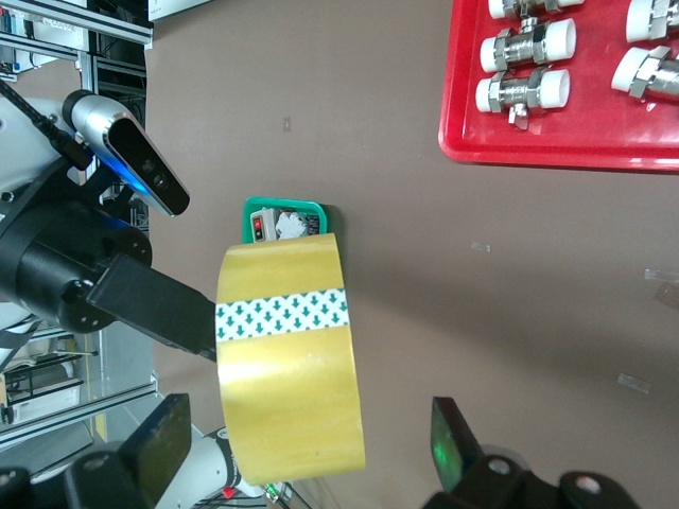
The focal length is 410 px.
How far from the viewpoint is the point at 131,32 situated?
3.903ft

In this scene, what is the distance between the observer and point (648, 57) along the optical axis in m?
0.407

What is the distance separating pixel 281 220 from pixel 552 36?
544 millimetres

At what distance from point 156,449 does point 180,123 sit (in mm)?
1186

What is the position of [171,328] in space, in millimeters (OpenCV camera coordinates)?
(-98, 41, 234)

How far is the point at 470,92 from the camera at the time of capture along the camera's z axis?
22.66 inches

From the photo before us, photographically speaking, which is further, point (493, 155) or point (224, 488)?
point (224, 488)

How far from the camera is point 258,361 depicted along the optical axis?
0.150m

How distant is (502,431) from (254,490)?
0.634 m

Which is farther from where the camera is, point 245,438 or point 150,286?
point 150,286

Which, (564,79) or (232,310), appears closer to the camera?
(232,310)

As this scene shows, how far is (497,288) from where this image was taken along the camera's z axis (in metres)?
0.581

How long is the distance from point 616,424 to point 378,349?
366 mm

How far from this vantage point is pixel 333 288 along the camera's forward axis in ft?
0.504

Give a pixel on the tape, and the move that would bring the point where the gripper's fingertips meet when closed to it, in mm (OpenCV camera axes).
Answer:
(289,361), offset (-8, -22, -15)

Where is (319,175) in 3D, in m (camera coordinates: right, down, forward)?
(-0.043, -0.157, 0.798)

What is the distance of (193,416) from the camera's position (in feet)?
4.213

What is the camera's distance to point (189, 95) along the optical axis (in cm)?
110.5
